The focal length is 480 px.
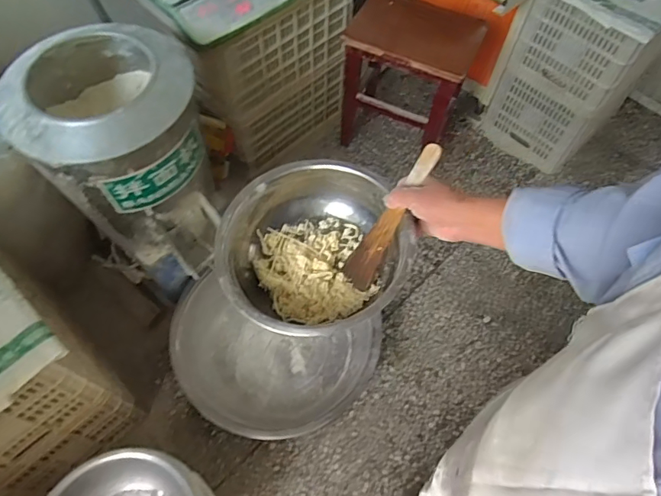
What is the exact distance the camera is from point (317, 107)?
1.741 meters

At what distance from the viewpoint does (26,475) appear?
3.426 feet

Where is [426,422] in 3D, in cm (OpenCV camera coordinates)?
(26.8, 48.7, 133.3)

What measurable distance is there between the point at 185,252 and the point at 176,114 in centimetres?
37.9

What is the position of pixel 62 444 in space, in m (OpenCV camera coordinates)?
(-0.604, 0.444, 1.078)

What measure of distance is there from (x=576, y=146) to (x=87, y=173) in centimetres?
163.0

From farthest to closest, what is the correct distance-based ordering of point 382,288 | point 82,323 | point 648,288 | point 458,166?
point 458,166 → point 82,323 → point 382,288 → point 648,288

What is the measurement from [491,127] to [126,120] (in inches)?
57.56

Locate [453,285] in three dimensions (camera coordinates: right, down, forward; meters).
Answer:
(0.398, 0.123, 1.548)

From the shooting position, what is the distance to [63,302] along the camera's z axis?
1374mm

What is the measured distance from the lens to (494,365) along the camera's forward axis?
55.76 inches

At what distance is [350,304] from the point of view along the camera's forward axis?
0.614 meters

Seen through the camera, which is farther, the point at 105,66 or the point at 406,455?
the point at 406,455

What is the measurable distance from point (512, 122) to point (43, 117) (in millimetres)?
1537

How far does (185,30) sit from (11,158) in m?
0.479

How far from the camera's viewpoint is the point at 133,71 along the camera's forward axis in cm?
109.5

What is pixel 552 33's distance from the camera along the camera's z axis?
1.480 meters

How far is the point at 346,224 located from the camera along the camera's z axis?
26.89 inches

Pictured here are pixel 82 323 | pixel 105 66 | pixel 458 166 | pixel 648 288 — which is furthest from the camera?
pixel 458 166

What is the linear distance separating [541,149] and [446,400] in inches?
39.84

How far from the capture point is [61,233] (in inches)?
52.17

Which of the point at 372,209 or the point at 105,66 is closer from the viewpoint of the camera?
the point at 372,209

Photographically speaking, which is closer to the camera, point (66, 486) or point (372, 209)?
point (372, 209)
